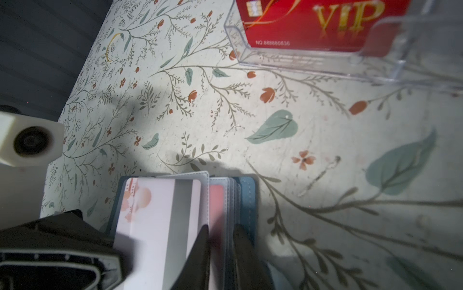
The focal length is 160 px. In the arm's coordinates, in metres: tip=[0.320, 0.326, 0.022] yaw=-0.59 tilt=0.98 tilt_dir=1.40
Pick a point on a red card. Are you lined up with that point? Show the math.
Red card: pixel (216, 200)
Spot straight below the gripper: (221, 234)
Error right in the picture ~ -0.001 m
Error up in the picture ~ 0.017 m
Picture right, in the arm's axes = (cos(yaw), sin(yaw)) = (cos(-0.59), sin(-0.59)) = (0.831, -0.556)
Picture up, in the arm's axes = (-sin(yaw), cos(yaw)) = (0.556, 0.831)
Move = error right * picture right + error up * picture up = -0.001 * (0.831, -0.556) + 0.017 * (0.556, 0.831) = (0.009, 0.015) m
Goal = tip + move = (0.320, 0.326) + (0.009, 0.015) = (0.329, 0.341) m
Length of the move = sqrt(0.009**2 + 0.015**2) = 0.017 m
Lined up (within 0.02 m)? 0.017 < 0.02, so yes
